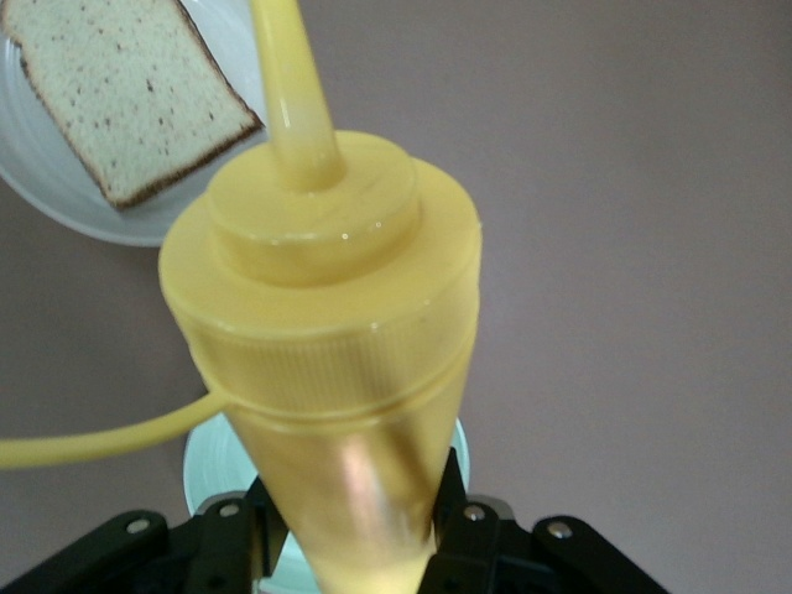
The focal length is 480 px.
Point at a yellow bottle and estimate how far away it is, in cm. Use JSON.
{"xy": [319, 269], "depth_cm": 7.2}
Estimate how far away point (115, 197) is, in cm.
29.7
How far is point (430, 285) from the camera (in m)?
0.07
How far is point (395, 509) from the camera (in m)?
0.11
